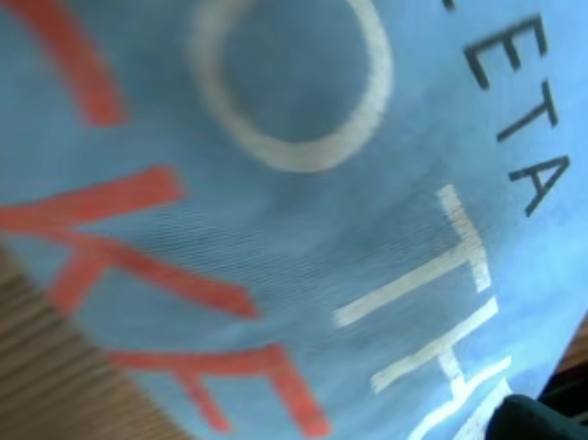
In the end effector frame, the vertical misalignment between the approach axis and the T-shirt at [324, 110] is 1.6in up.
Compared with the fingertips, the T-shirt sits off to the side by 0.8in right.
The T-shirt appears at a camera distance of 4.1in.
